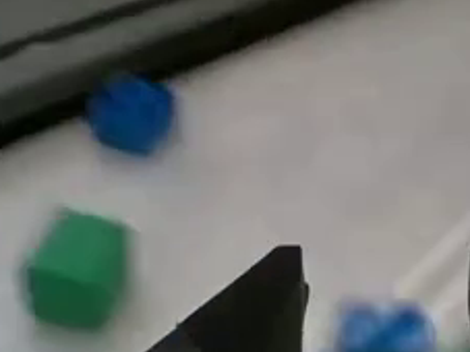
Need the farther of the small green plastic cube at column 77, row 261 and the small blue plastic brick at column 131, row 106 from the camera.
The small blue plastic brick sits farther back.
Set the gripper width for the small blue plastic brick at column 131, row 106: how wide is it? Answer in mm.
38 mm wide.
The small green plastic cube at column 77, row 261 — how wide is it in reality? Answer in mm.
Somewhere near 34 mm.
